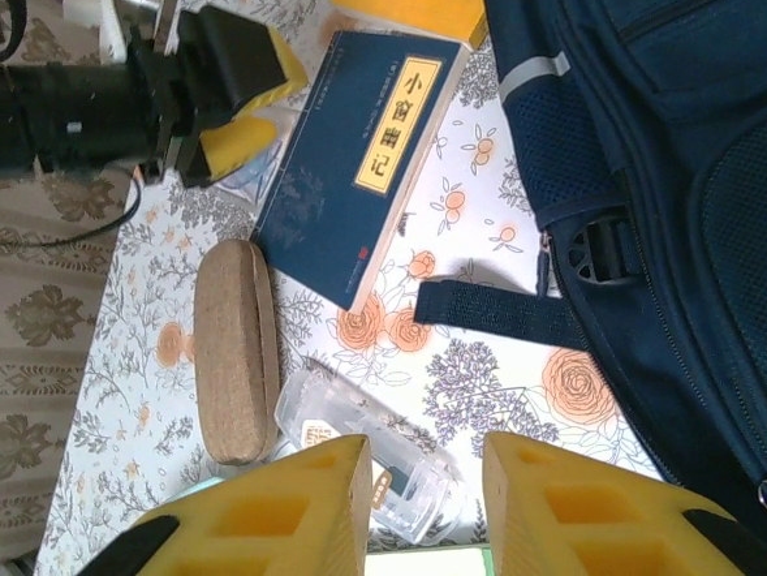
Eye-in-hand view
The correct sideways move for the gripper to line up with the book located at [383, 87] is to the left.
To reach the book located at [383, 87], the bag located at [667, 80] would have to move horizontally in the image, toward the left.
depth from camera, the bag located at [667, 80] vs the book located at [383, 87]: closer
